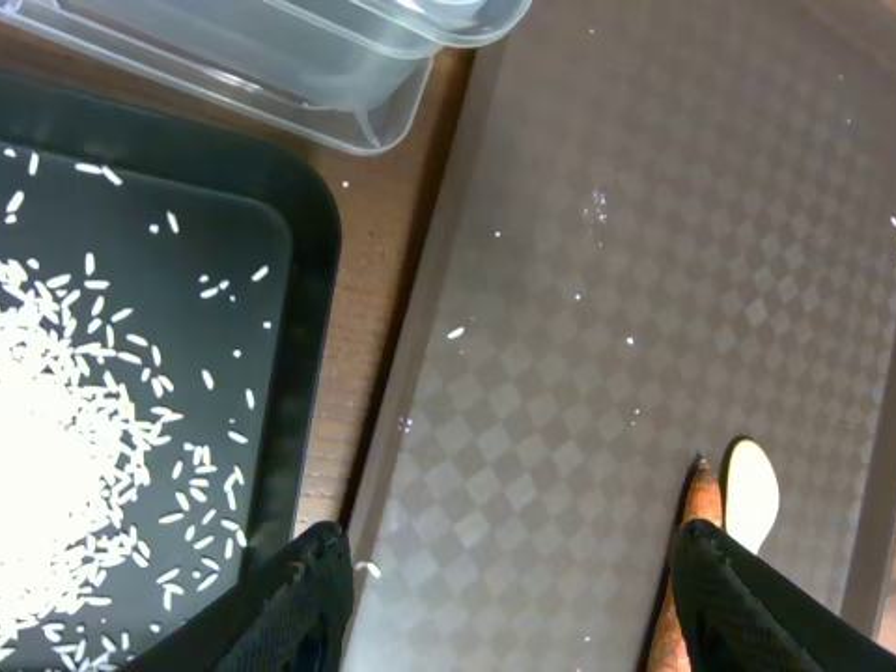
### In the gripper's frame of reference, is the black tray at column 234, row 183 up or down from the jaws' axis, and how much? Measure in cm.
Up by 3.0 cm.

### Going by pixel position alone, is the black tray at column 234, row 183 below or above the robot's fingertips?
Above.

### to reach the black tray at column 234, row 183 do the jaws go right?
no

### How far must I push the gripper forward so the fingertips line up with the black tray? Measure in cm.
About 12.7 cm.

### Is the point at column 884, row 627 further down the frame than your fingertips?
Yes.

